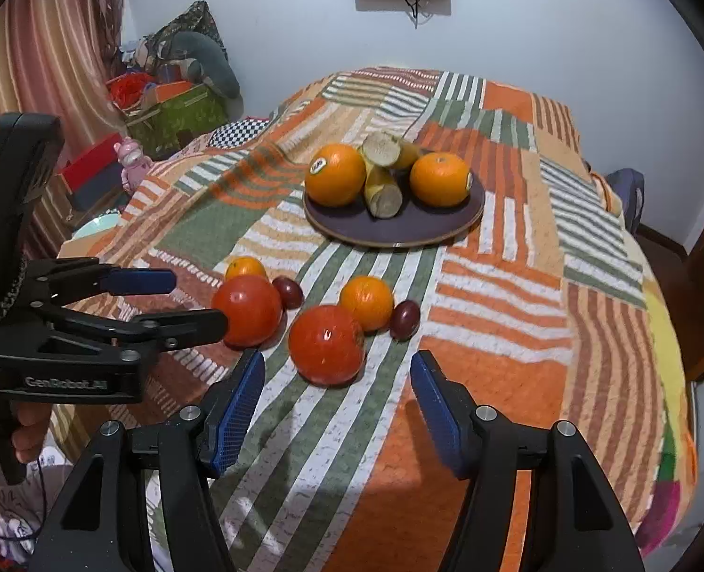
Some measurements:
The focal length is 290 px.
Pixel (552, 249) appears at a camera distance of 23.6 cm.
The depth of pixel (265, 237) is 28.0 cm.
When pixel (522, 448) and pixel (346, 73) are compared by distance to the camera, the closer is pixel (522, 448).
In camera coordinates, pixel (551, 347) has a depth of 17.0 cm.
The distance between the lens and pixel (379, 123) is 44.2 cm.
